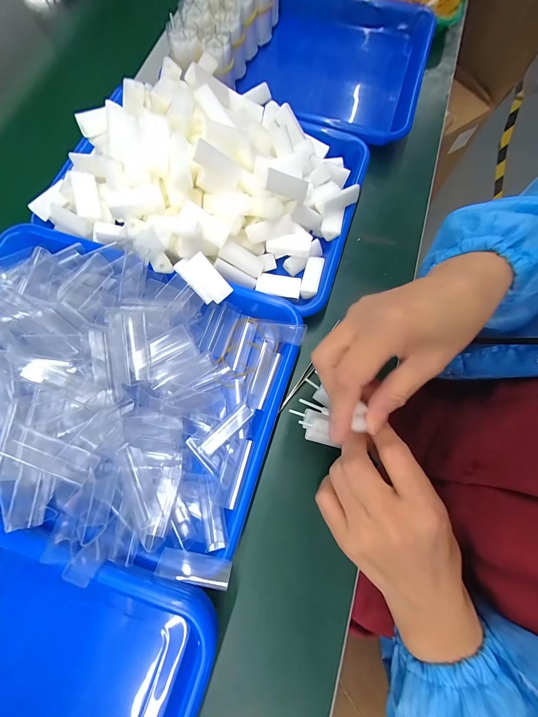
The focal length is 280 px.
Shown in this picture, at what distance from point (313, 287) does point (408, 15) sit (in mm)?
461

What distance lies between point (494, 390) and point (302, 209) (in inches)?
9.78

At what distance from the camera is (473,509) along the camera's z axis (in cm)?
21.1

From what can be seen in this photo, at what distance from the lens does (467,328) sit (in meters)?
0.18

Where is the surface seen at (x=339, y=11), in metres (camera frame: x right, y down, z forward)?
(0.104, -0.512, 0.419)

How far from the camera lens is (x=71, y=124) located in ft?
5.13

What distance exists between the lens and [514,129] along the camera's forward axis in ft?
4.14

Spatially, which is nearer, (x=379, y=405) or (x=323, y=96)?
(x=379, y=405)

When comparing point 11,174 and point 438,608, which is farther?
point 11,174

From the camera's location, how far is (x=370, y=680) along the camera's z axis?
16.73 inches

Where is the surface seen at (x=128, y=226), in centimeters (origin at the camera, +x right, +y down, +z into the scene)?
(-12.4, -11.7, 25.0)

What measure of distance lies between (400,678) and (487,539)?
119 millimetres

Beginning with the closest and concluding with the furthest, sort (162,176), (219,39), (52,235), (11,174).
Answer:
(162,176), (52,235), (219,39), (11,174)

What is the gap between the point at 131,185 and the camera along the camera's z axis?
0.25 meters

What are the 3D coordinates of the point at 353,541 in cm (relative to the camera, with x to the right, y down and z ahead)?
(5.8, 12.7, 19.6)

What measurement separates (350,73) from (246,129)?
32.8 centimetres

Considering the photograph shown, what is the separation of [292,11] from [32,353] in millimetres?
577

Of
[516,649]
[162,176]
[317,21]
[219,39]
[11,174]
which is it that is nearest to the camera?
[516,649]

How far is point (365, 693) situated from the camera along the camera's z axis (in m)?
0.41

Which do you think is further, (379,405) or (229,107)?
(229,107)

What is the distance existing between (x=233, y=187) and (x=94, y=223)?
14.9 centimetres

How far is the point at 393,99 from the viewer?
0.53 m

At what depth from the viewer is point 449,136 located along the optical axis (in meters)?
0.68
